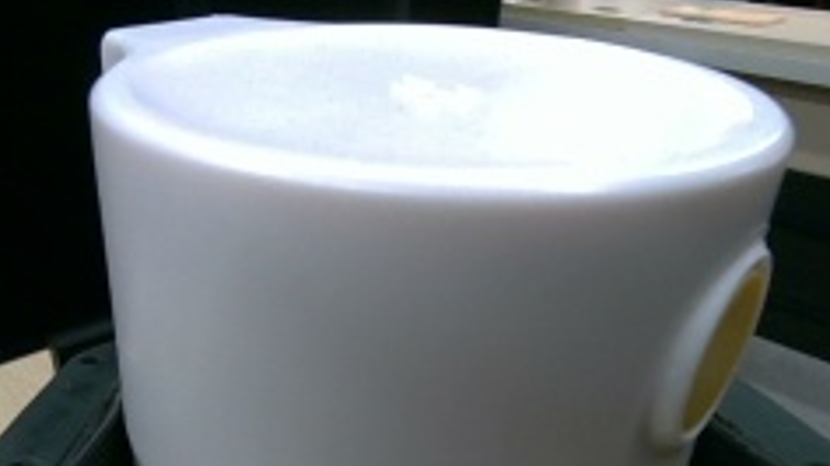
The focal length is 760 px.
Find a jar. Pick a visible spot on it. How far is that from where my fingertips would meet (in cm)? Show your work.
Where the fingertips would meet: pixel (376, 395), depth ≈ 11.2 cm
Jar: pixel (418, 373), depth ≈ 4.6 cm
Ahead = object depth - fingertip depth = 4.6 - 11.2 = -6.6 cm
Right of the fingertips ≈ -0.3 cm
Down from the fingertips ≈ -0.6 cm
Total distance = √(ahead² + right² + down²) = √((-6.6)² + (-0.3)² + (-0.6)²) = 6.6 cm
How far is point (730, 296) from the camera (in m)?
0.049
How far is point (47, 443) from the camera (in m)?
0.073
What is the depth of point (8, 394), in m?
0.532
